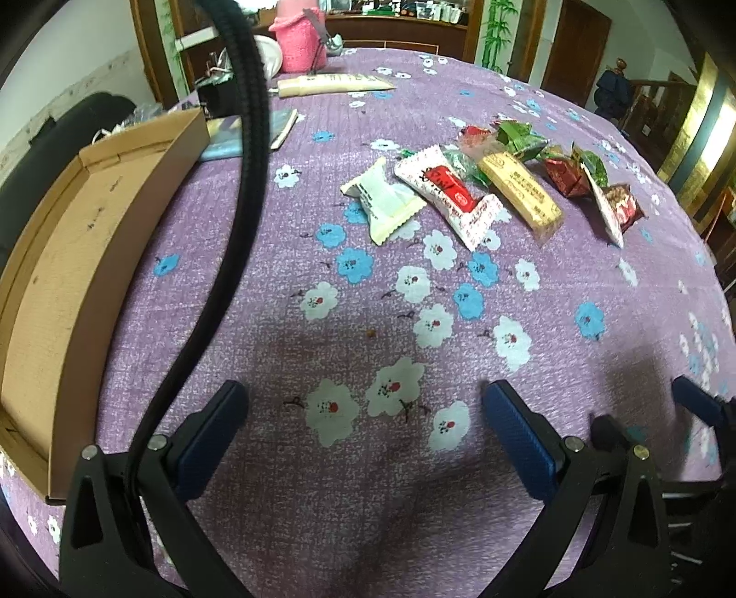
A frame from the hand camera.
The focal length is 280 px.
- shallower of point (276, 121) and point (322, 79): point (276, 121)
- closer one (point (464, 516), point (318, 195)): point (464, 516)
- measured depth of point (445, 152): 7.5 in
